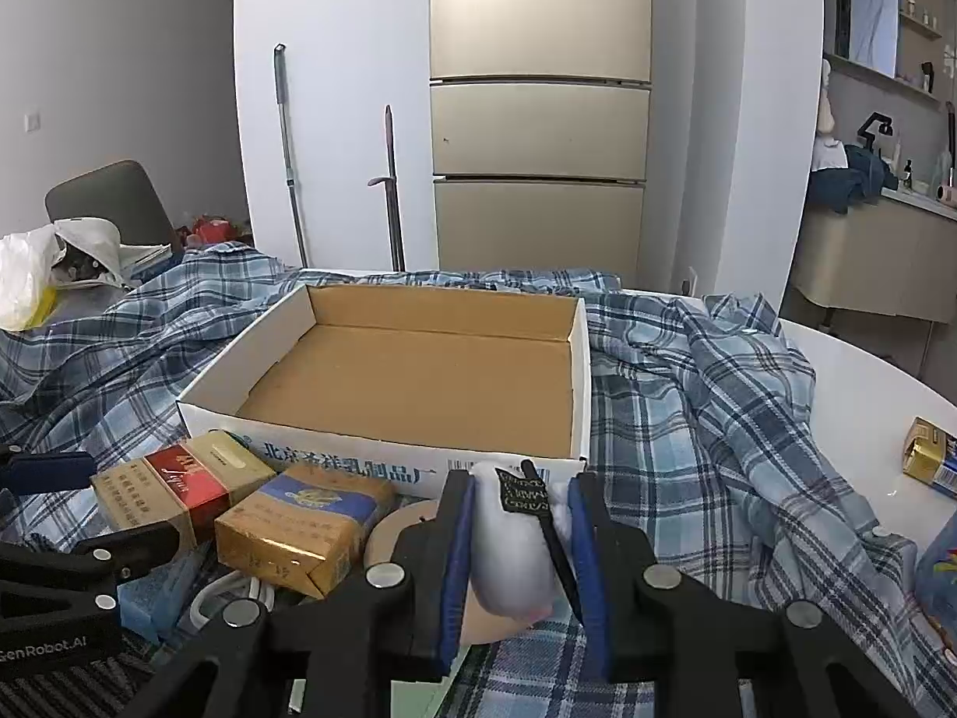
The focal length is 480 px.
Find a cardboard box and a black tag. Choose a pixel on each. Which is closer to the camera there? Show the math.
Cardboard box: pixel (186, 483), depth ≈ 17.6 cm
Black tag: pixel (518, 494), depth ≈ 11.2 cm
Depths: 11.2 < 17.6
Closer to the camera: black tag
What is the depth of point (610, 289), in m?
0.485
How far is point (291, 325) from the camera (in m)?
0.366
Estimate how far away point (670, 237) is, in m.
1.660
